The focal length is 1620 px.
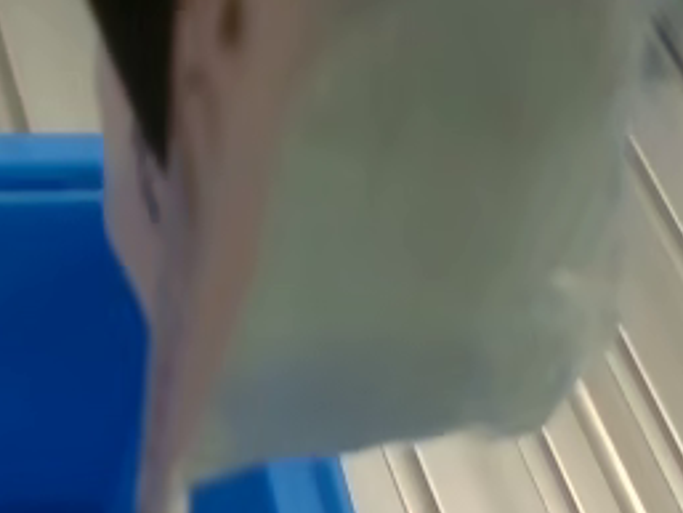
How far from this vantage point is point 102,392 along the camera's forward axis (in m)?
0.34

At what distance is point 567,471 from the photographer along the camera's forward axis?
44.4 cm

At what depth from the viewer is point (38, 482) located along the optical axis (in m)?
0.36

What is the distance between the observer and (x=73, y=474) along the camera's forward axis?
362 millimetres

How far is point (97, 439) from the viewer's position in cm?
35.2

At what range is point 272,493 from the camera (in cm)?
26.7

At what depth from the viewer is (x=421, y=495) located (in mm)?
423

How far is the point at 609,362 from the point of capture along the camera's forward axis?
474 millimetres

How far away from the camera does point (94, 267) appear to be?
30.5 centimetres
